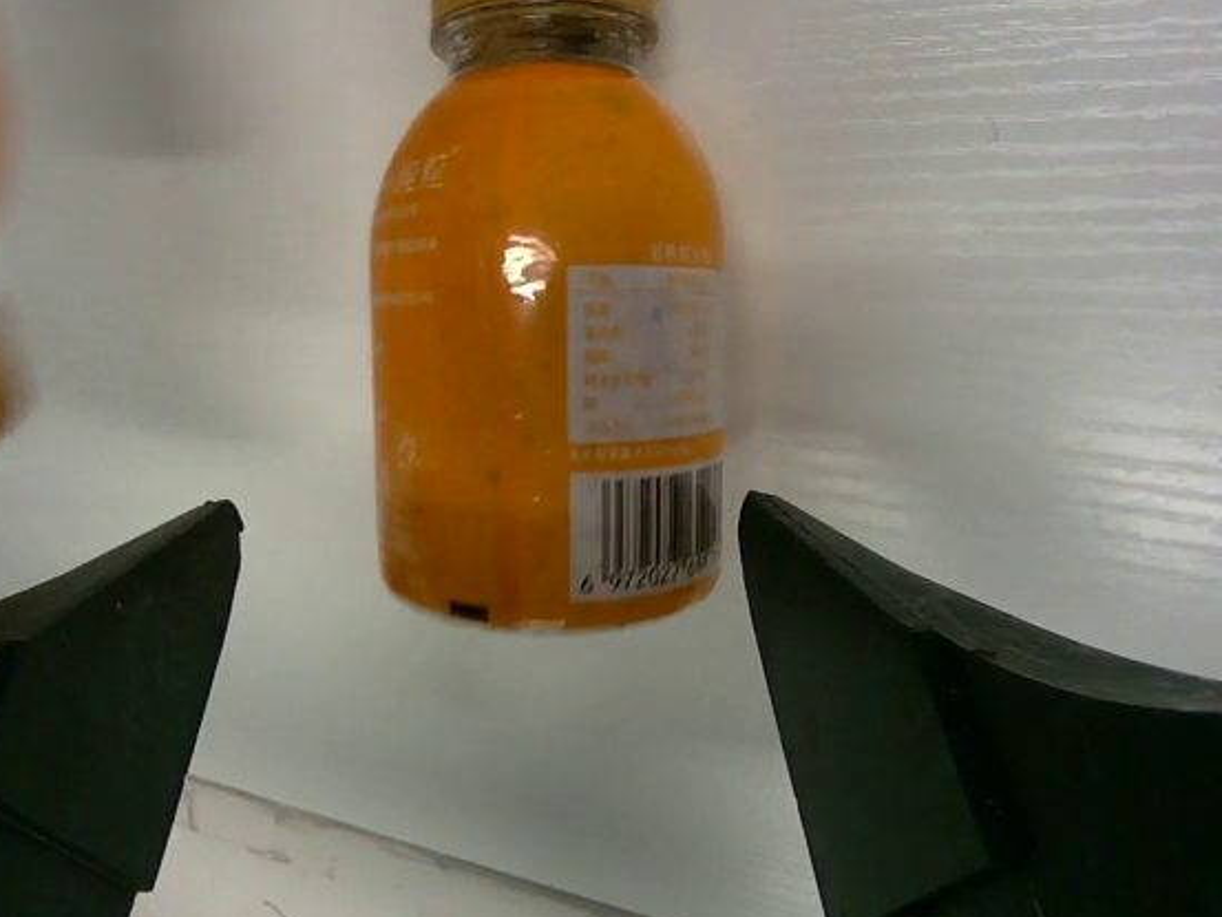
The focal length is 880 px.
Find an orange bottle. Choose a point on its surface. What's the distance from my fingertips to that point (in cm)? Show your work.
Where the fingertips would meet: at (488, 519), depth ≈ 14.9 cm
Orange bottle: at (546, 224), depth ≈ 13.3 cm
Ahead = object depth - fingertip depth = 13.3 - 14.9 = -1.6 cm
Right of the fingertips ≈ 0.9 cm
Down from the fingertips ≈ -4.7 cm
Total distance = √(ahead² + right² + down²) = √((-1.6)² + 0.9² + (-4.7)²) = 5.0 cm
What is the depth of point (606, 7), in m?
0.14
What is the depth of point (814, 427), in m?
0.19
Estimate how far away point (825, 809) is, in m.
0.11
